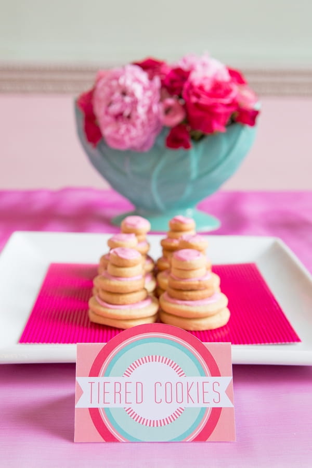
Q1. need distance the teal pedestal vase located at (170, 174) to the pink corrugated placemat located at (77, 328)
[cm] No need to be exact.
A1. ~30 cm.

Q2. Depth estimate for the pink corrugated placemat, please. [cm] No need to be exact.
A2. ~63 cm.

Q3. Length of the straight line joining the cookie tower located at (193, 293) and the pink flower arrangement located at (166, 102) (cm)? No need to be exact.
A3. ~27 cm.

Q4. For this image, is the camera closer to the teal pedestal vase located at (170, 174) or not, when compared with the stacked cookie located at (122, 292)? Yes or no?
A4. No.

Q5. How much further from the lens than the cookie tower located at (193, 293) is the spot at pixel (95, 153) (cm)? No need to be exact.
A5. ~27 cm.

Q6. Work out how far the pink flower arrangement is from the camera's viewpoint. [cm] No need to be exact.
A6. ~84 cm.

Q7. When you look at this photo, can you tell me which of the two, the spot at pixel (151, 140) or the spot at pixel (115, 282), is positioned farther away from the camera that took it?
A7. The spot at pixel (151, 140).

Q8. How far does the camera sit from the spot at pixel (41, 384) (cm)? No need to be exact.
A8. ~57 cm.

